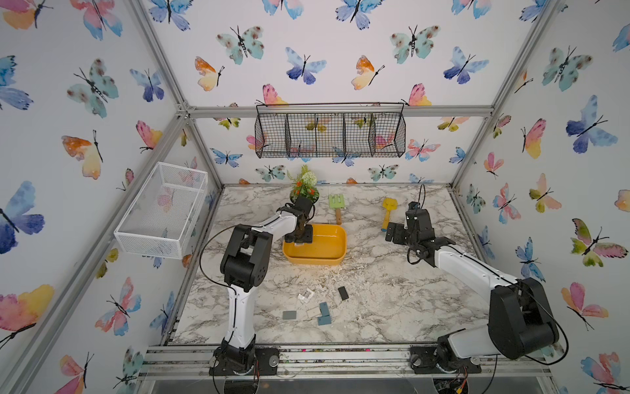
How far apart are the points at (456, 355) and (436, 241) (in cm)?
29.2
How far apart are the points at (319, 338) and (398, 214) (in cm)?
61.7
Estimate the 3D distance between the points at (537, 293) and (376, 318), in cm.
49.6
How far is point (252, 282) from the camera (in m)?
0.55
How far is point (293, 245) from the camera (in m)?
1.01
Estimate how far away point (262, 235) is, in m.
0.57
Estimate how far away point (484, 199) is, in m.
1.06
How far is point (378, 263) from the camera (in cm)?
97.0
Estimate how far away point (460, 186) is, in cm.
123.9
